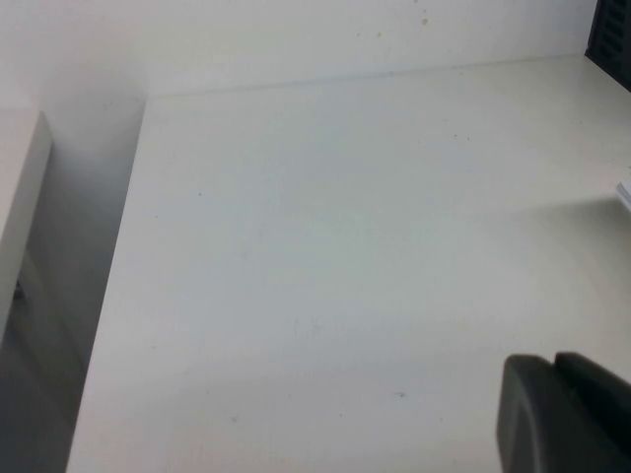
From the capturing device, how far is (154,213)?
42.3cm

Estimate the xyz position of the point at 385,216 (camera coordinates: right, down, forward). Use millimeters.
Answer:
(50, -19, 407)

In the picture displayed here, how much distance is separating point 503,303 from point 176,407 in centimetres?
18.6

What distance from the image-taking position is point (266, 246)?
38.8 centimetres

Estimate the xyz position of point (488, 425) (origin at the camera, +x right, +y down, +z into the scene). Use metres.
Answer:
(0.082, 0.084, 0.279)

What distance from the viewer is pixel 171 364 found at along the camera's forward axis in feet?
1.044

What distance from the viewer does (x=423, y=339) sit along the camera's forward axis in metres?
0.321

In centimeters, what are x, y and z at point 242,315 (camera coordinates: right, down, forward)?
(-4.0, 4.1, 34.2)

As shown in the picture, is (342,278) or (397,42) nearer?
(342,278)

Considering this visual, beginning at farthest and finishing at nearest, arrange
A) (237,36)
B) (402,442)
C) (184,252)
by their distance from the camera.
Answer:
1. (237,36)
2. (184,252)
3. (402,442)

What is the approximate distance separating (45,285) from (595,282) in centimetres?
55.9

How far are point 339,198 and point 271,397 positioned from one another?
0.565 ft

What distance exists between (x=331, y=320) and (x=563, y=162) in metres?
0.232

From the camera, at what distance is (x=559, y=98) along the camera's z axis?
0.521 meters

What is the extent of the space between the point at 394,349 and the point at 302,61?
335mm

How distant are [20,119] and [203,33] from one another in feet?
0.613

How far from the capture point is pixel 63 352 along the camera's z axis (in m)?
0.679

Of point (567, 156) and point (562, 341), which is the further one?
point (567, 156)

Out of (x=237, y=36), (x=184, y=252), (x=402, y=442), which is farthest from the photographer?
(x=237, y=36)

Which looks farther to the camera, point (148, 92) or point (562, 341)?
point (148, 92)

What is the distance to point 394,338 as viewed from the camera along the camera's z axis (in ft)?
1.059

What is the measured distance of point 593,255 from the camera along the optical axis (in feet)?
1.193

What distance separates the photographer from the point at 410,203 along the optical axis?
0.416 meters
